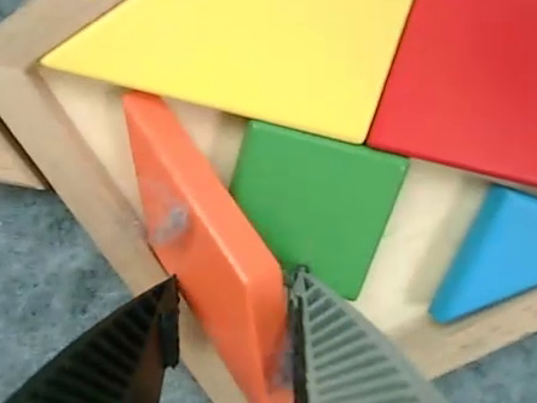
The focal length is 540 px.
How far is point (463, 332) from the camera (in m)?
0.130
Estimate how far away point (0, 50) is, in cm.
10.8
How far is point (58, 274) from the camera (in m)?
0.134
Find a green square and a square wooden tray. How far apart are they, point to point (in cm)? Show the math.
Green square: at (318, 197), depth ≈ 11.5 cm
Square wooden tray: at (16, 82), depth ≈ 11.0 cm
Gap across the image ≈ 6.6 cm
Depth gap = 11.5 - 11.0 = 0.5 cm
Total distance = sqrt(gap across the image^2 + depth gap^2) = sqrt(6.6^2 + 0.5^2) = 6.6 cm
